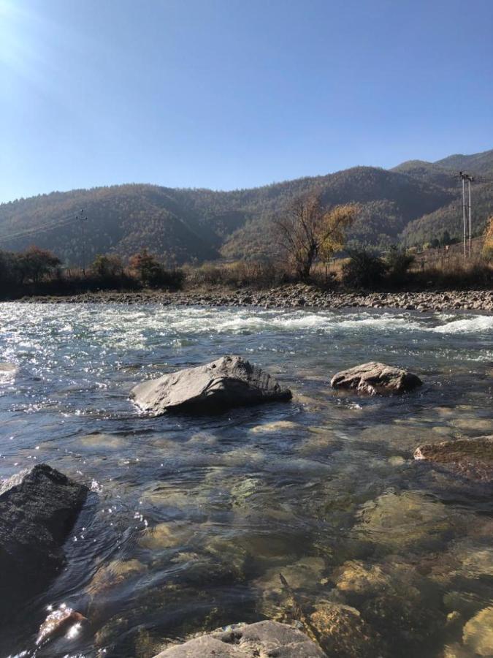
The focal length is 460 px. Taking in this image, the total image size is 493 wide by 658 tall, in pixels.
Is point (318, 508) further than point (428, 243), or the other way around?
point (428, 243)

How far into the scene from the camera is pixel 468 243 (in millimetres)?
49438

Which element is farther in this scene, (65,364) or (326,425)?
(65,364)

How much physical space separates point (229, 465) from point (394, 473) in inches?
68.5

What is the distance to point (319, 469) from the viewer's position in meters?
4.83

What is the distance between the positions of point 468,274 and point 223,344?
27455 millimetres

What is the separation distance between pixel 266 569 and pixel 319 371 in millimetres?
7031

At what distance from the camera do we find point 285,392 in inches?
305

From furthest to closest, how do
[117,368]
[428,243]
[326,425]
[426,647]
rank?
[428,243] → [117,368] → [326,425] → [426,647]

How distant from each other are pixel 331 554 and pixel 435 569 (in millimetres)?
702

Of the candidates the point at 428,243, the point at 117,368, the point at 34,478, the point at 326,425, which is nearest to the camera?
the point at 34,478

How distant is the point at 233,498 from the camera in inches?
168

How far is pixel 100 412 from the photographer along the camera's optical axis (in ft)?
23.7

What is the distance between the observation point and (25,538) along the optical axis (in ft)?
10.6

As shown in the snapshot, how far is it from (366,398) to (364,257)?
32870 mm

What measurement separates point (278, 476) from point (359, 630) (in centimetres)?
218

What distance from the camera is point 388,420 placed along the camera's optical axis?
21.1 ft

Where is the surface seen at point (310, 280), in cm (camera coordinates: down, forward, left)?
(-453, 4266, -593)

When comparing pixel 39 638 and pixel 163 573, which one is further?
pixel 163 573

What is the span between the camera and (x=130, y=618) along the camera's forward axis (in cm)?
271

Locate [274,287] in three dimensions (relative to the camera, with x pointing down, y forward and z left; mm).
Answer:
(-3839, 42531, -2650)

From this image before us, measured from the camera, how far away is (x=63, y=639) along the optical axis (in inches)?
101

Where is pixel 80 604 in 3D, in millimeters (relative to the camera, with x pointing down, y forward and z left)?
(1721, 2854, 1035)
